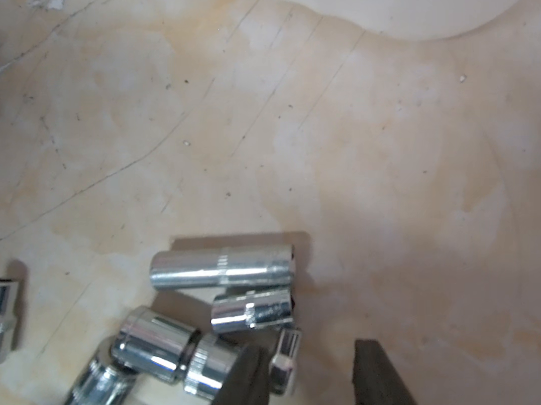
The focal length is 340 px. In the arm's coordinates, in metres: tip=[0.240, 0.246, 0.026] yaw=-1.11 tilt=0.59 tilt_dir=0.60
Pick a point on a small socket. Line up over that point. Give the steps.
Small socket: pixel (283, 360)
Where the gripper would land: (314, 344)
Gap right in the picture ≈ -0.009 m
Gap up in the picture ≈ -0.003 m
Picture right, in the arm's axes = (cos(yaw), sin(yaw)) = (cos(-1.11), sin(-1.11)) = (0.445, -0.896)
Picture up, in the arm's axes = (-sin(yaw), cos(yaw)) = (0.896, 0.445)
Move = gap right * picture right + gap up * picture up = -0.009 * (0.445, -0.896) + (-0.003) * (0.896, 0.445) = (-0.007, 0.007) m
New position = tip + move = (0.240, 0.246) + (-0.007, 0.007) = (0.233, 0.253) m
Distance to move = sqrt((-0.007)^2 + 0.007^2) = 0.010 m
Lined up already (within 0.02 m)? 0.010 < 0.02, so yes
